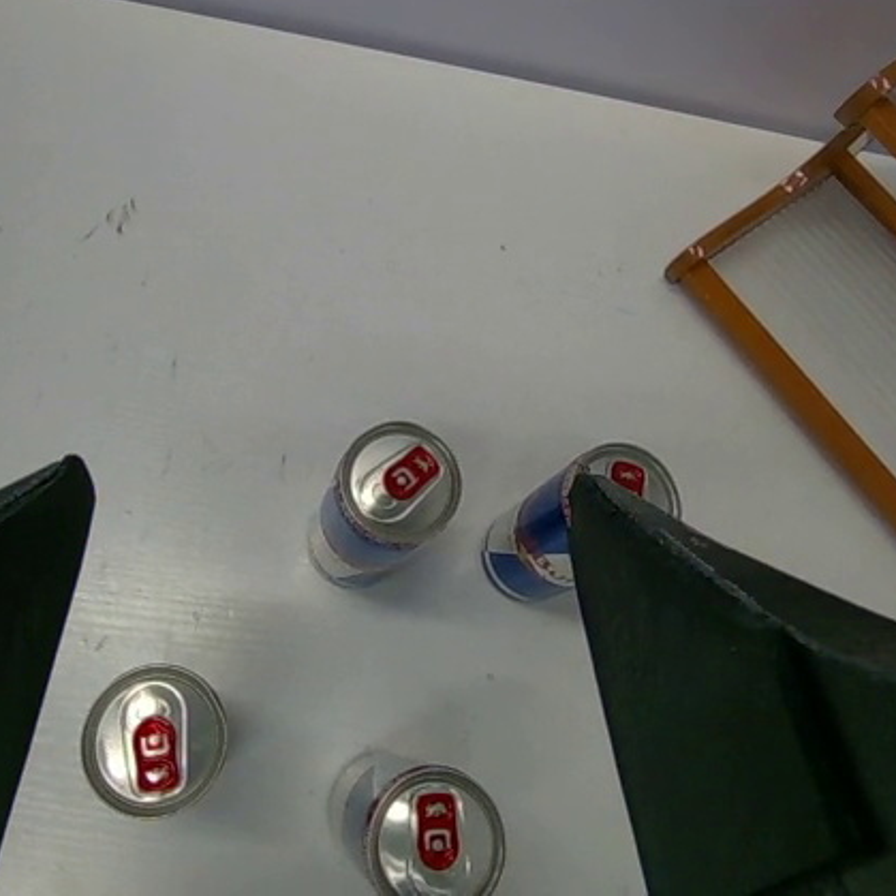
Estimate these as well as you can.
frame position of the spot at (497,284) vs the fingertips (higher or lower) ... higher
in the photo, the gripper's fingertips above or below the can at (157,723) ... above
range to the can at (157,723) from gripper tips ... 19 cm
